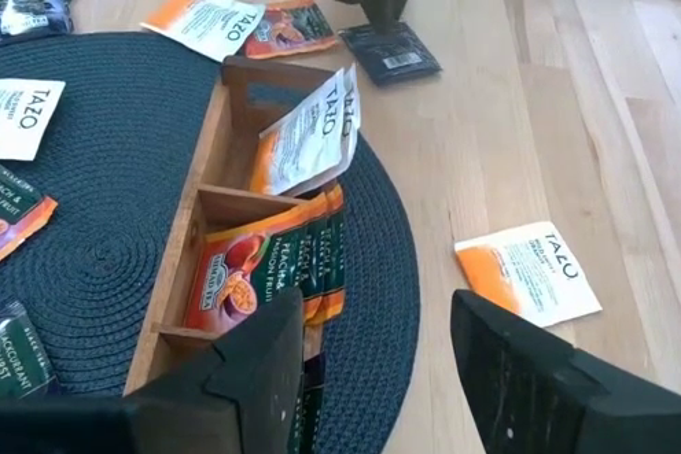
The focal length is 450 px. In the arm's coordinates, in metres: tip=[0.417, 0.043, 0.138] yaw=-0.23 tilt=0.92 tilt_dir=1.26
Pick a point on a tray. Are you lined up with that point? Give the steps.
Tray: at (191, 227)
Spot straight below the gripper: (324, 425)
Error right in the image: about -0.074 m
Error up in the image: about 0.083 m
Image right, in the arm's axes = (cos(yaw), sin(yaw)) = (cos(-0.23), sin(-0.23)) = (0.974, -0.228)
Image up, in the arm's axes = (-sin(yaw), cos(yaw)) = (0.228, 0.974)
Move = error right * image right + error up * image up = -0.074 * (0.974, -0.228) + 0.083 * (0.228, 0.974) = (-0.053, 0.098) m
Goal = tip + move = (0.417, 0.043) + (-0.053, 0.098) = (0.364, 0.141) m
Distance to move = sqrt((-0.053)^2 + 0.098^2) = 0.111 m
Lined up (within 0.02 m)? 0.111 >= 0.02, so no
